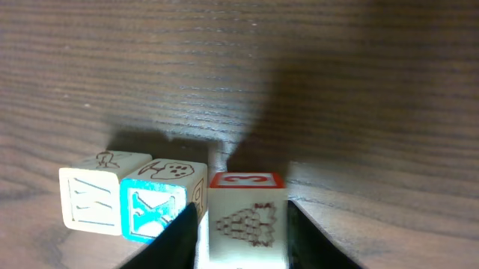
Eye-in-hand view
Question: After rotating the image 180 degrees, does the cream cube at pixel x=165, y=185 appear to the left of the whitish block at pixel x=90, y=178?
Answer: yes

Question: In a mirrored, selfie-style preview of this shot, which way from the cream cube at pixel x=165, y=185 is the whitish block at pixel x=90, y=178: left or right?
Answer: right

